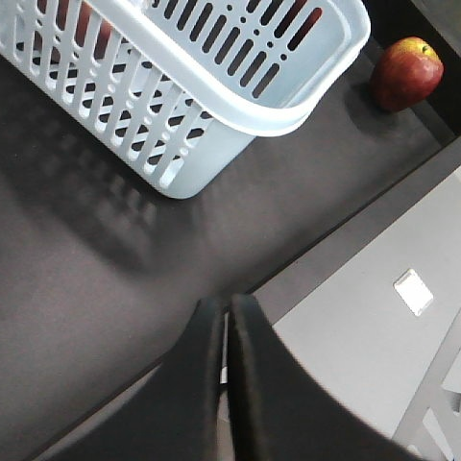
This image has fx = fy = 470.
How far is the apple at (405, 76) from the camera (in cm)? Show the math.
True size ≈ 7.1 cm
Edge pixels: (387, 49), (421, 100)
Size in the image = √((421 − 387)² + (100 − 49)²) = 61 px
Depth = focal length × true size / size in the image = 470 × 7.1 / 61 = 54.7 cm
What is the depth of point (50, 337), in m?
0.302
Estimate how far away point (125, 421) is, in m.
0.066
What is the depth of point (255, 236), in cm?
41.4
